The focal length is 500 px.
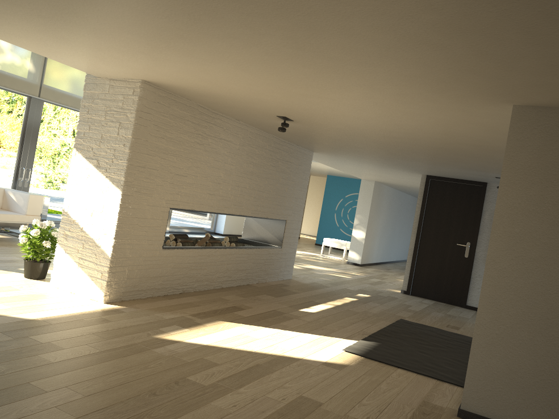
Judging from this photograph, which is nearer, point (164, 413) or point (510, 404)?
point (164, 413)

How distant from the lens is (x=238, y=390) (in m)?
2.94

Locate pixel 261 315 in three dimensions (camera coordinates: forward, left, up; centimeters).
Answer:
(490, 17, -103)

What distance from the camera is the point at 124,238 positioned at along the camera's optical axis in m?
4.43

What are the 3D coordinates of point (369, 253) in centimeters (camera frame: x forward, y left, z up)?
(1178, -211, -103)

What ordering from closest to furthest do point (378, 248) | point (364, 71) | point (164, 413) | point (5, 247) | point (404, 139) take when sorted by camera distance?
point (164, 413), point (364, 71), point (404, 139), point (5, 247), point (378, 248)

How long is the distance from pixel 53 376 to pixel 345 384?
1.79 m

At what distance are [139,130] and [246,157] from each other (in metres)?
1.79

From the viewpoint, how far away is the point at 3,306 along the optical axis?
3.78 m

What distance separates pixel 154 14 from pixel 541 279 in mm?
2619

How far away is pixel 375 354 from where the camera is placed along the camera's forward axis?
4.16 meters

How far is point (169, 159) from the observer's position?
478cm

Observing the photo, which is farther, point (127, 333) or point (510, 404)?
point (127, 333)

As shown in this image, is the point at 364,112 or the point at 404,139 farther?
the point at 404,139

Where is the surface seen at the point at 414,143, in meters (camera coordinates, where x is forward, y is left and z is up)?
(5.21, -1.41, 0.68)

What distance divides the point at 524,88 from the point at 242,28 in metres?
1.54

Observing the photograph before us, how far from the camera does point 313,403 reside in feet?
9.63

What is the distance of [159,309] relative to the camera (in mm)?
4491

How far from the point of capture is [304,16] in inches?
87.9

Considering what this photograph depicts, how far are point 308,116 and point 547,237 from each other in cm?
240

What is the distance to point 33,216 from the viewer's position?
6834 millimetres

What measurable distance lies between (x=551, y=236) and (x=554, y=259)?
0.14m

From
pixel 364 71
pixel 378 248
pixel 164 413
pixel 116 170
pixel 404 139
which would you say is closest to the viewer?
pixel 164 413
